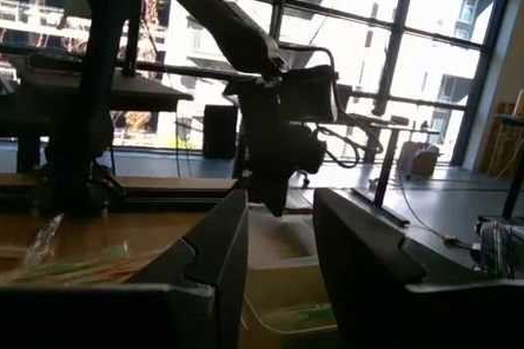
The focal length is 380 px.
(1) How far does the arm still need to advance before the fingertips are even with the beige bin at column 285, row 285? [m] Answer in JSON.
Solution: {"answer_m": 0.295}
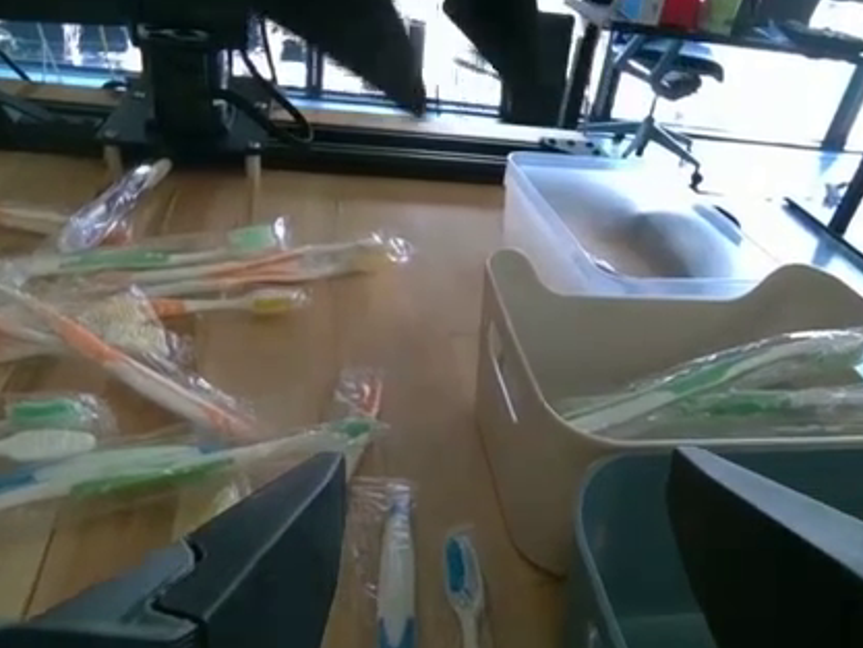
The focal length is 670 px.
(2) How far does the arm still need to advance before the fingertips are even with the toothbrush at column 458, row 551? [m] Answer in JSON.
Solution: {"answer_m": 0.120}
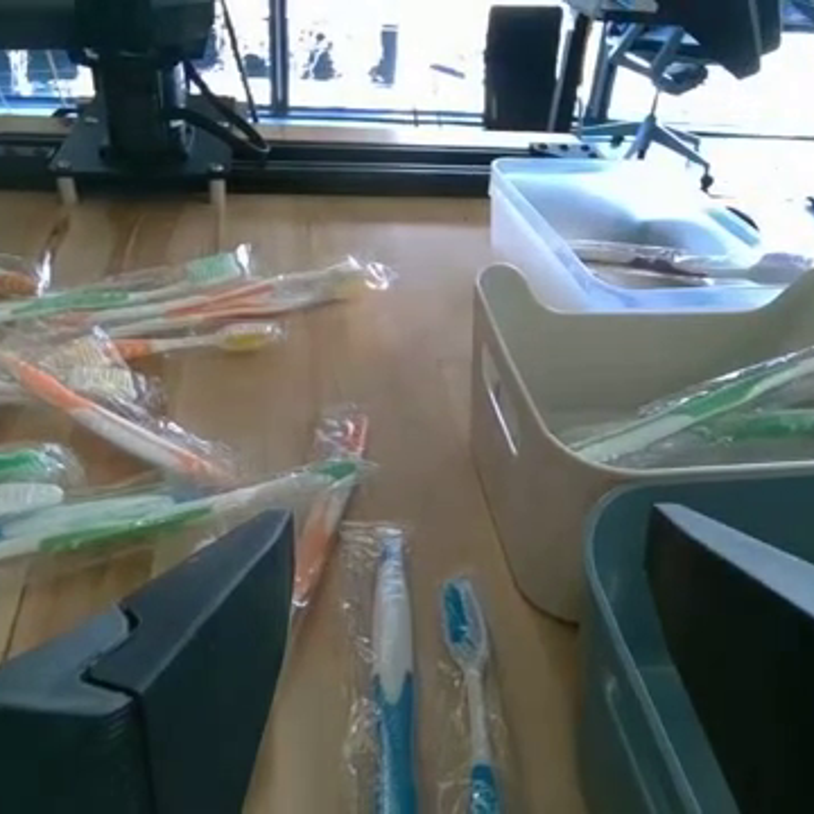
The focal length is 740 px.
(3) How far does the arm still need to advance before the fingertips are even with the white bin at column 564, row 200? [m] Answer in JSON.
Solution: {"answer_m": 0.415}
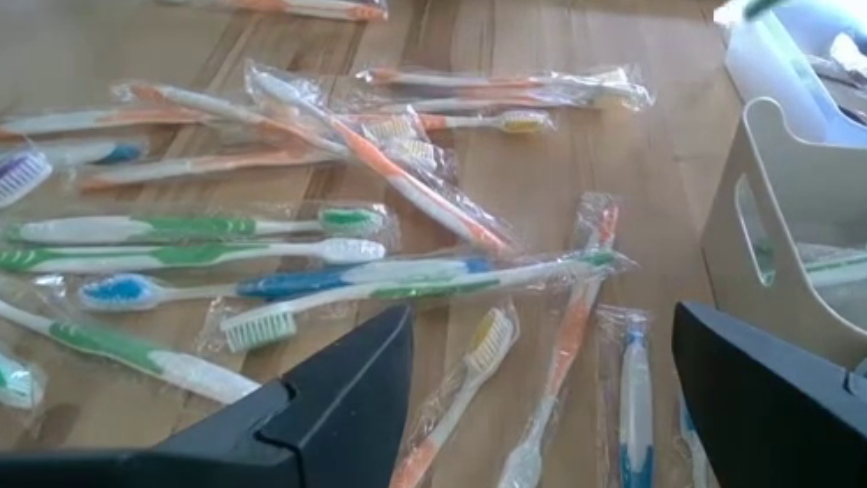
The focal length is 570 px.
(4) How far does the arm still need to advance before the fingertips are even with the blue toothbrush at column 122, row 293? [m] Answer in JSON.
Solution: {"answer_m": 0.128}
